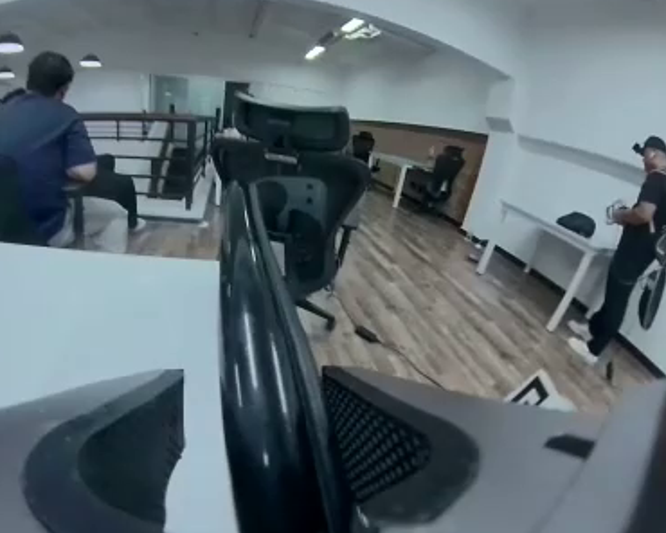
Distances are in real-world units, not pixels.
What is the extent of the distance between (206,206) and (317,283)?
6.594 feet

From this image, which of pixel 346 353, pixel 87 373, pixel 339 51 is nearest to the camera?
pixel 87 373

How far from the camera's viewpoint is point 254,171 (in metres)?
0.80

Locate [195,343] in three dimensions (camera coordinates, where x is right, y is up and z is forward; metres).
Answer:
(-0.177, -0.107, 0.326)

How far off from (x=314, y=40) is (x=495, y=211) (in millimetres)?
4424

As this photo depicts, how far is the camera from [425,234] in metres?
3.64

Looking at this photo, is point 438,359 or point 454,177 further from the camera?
point 454,177

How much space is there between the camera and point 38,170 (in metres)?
0.57

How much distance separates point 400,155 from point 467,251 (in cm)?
256.7

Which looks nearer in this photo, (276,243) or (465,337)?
(276,243)

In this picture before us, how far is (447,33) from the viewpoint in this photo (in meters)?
2.35

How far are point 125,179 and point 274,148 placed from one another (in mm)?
1669

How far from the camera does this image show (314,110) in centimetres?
63.0

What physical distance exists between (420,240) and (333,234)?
2552mm

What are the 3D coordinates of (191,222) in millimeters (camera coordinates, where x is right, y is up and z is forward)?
(-1327, 411, 2308)

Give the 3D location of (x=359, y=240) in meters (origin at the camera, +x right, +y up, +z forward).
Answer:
(0.277, 0.269, 2.907)

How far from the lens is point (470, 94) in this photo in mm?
3685

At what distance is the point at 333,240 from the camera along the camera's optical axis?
3.538 feet

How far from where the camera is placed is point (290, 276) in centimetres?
111.2

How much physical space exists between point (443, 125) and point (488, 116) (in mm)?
939

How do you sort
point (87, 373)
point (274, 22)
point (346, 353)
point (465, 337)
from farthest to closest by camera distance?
1. point (274, 22)
2. point (465, 337)
3. point (346, 353)
4. point (87, 373)

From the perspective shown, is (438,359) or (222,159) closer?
(222,159)

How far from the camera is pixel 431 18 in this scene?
2.22m
